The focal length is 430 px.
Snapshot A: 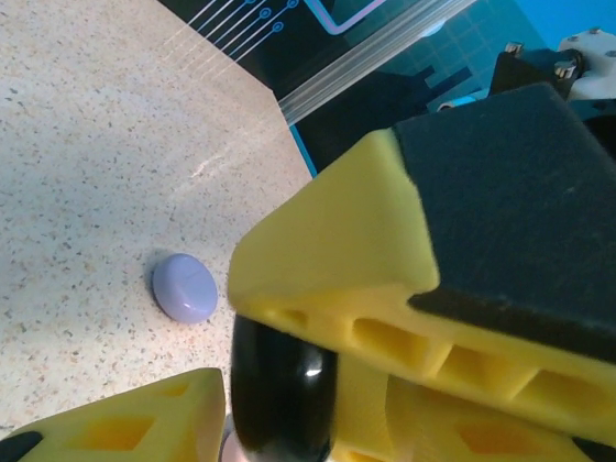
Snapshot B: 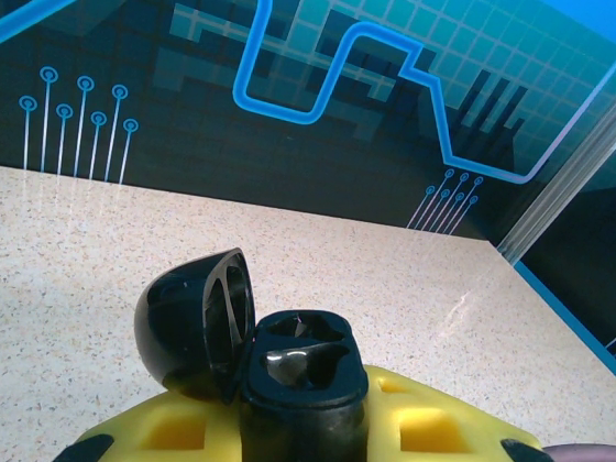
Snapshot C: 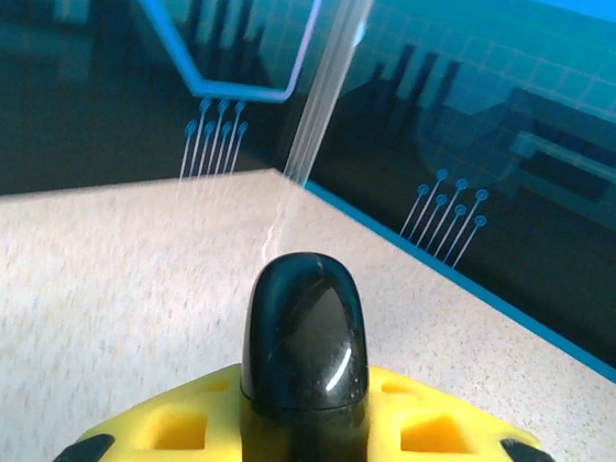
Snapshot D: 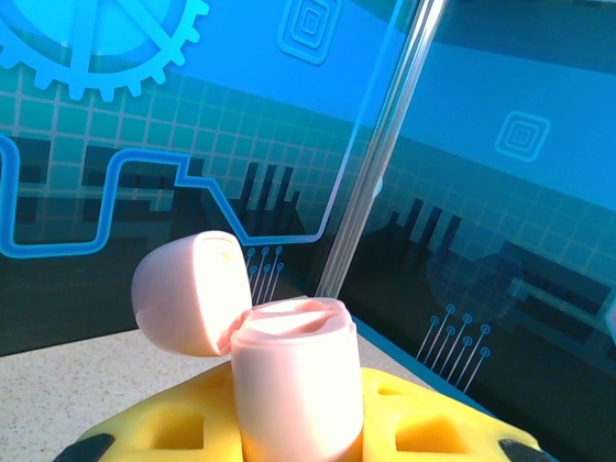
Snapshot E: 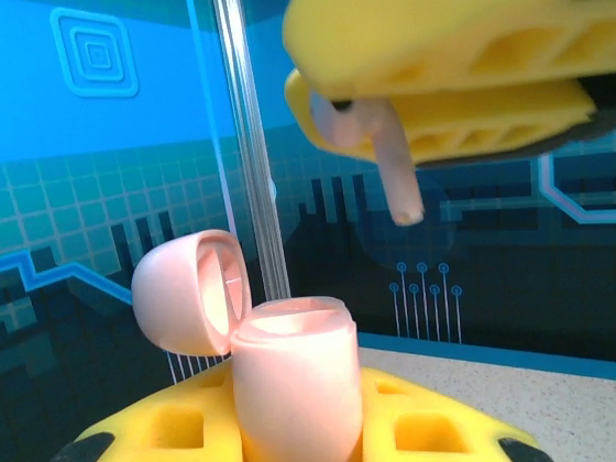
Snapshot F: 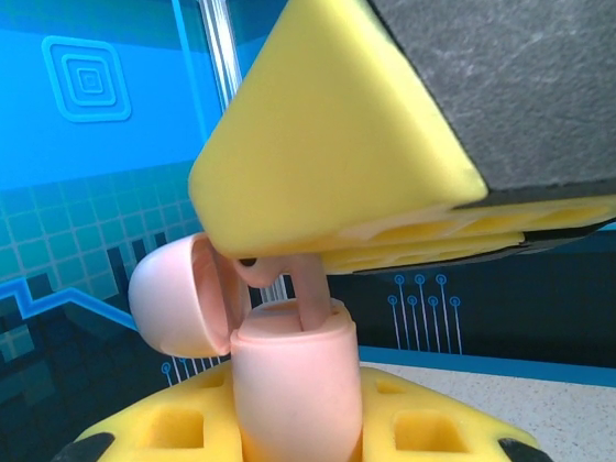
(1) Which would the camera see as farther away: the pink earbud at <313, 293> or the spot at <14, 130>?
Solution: The spot at <14, 130> lies farther out.
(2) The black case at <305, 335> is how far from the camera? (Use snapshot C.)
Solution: Its depth is about 6.5 centimetres.
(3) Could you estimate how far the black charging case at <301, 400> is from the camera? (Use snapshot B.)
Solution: 6.2 centimetres.
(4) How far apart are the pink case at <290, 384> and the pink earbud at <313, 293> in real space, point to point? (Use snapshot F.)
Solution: My estimate is 1.4 centimetres.
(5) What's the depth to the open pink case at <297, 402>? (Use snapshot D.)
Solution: 5.9 centimetres, roughly.
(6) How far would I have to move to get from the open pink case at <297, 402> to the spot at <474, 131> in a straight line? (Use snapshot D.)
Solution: Roughly 83.2 centimetres in a straight line.
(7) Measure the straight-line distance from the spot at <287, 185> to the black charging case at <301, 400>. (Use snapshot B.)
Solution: It's about 60.7 centimetres.
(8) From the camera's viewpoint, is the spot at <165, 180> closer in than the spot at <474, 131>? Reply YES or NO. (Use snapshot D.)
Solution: YES
